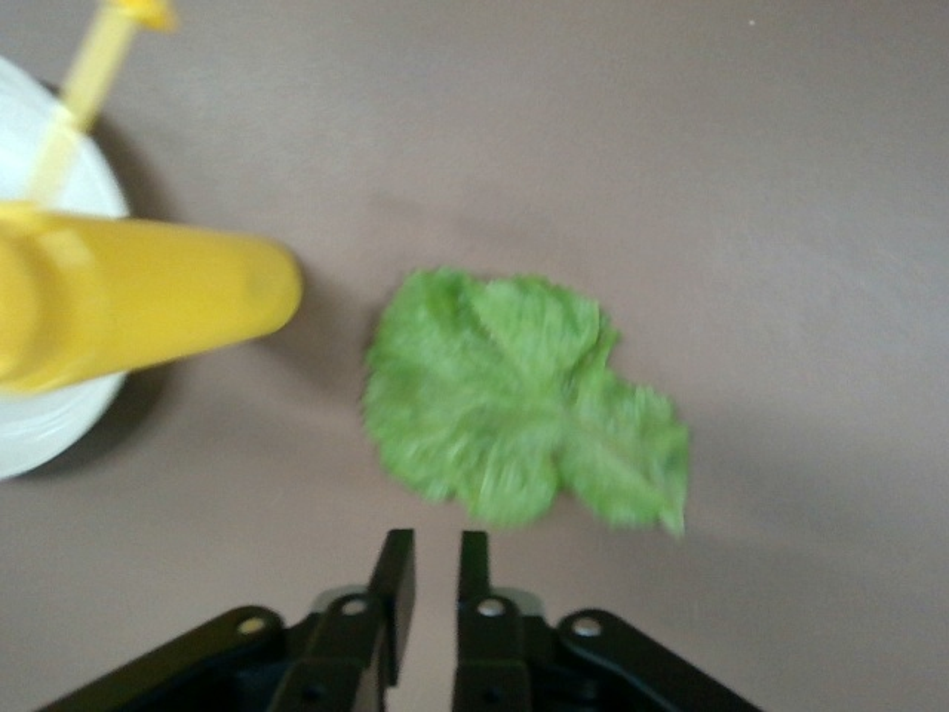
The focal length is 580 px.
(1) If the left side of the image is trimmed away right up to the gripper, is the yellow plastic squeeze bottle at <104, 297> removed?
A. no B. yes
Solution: B
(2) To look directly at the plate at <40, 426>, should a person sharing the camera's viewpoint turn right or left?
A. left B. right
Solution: A
